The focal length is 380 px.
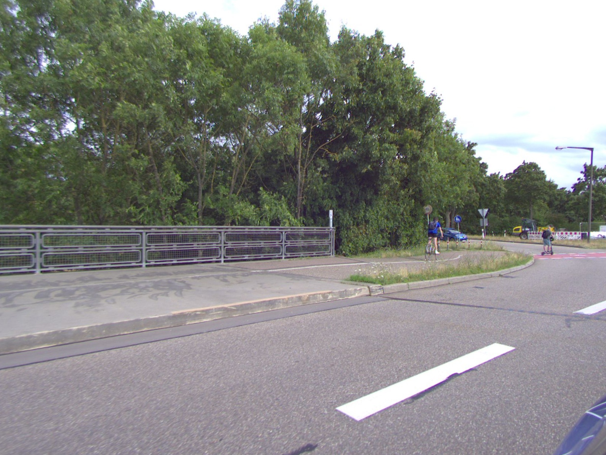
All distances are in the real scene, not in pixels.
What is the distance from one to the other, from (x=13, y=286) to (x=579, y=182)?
77.4m

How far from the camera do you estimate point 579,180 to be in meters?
63.0

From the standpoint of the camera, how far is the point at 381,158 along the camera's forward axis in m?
15.0

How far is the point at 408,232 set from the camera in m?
20.6

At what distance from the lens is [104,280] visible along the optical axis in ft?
24.3

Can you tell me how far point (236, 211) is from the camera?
11.7 metres

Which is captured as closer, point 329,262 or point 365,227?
point 329,262

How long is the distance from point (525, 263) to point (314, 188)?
30.4 ft

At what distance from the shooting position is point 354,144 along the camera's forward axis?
1350cm

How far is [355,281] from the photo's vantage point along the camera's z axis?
835cm

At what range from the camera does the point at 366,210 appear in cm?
1571

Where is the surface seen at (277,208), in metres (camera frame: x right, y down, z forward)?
(-0.89, -0.65, 13.21)

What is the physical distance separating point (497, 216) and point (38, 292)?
72.7 meters

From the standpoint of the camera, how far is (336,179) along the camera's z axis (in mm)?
14859

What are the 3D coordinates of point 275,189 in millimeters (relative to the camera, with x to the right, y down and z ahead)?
(-1157, -1515, 15723)

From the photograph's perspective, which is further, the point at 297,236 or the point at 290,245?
the point at 290,245

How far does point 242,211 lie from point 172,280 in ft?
15.2

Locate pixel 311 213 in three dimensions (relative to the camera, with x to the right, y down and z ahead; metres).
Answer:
(0.34, -0.55, 14.99)

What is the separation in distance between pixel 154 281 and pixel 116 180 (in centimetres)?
379

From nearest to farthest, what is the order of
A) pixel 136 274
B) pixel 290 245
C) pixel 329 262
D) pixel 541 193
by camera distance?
pixel 136 274 < pixel 329 262 < pixel 290 245 < pixel 541 193

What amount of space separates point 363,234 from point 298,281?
27.1 feet

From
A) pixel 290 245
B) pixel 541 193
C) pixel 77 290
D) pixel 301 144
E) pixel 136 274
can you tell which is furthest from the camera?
pixel 541 193

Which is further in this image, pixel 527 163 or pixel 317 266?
pixel 527 163
